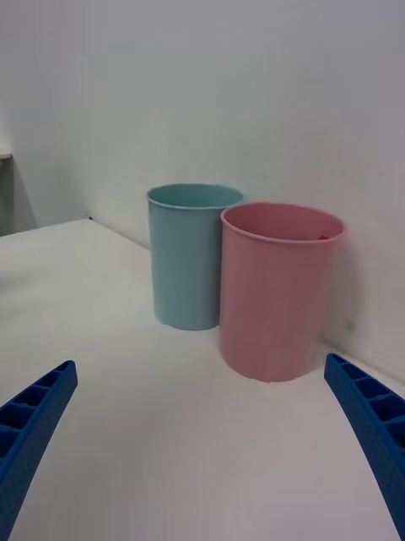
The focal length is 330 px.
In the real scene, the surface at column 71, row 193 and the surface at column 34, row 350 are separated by 764 mm, point to point.
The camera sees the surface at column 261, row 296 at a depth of 422 mm.
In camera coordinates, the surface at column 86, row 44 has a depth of 813 mm.
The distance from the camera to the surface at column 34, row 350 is 525 mm.
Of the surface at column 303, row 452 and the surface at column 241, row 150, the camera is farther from the surface at column 241, row 150.
